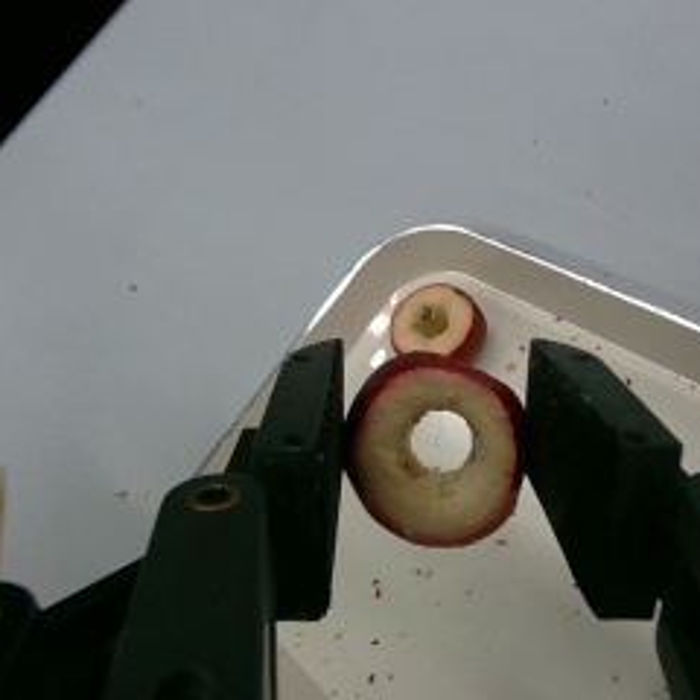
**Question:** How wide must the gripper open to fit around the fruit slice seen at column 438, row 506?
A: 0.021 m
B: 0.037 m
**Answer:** A

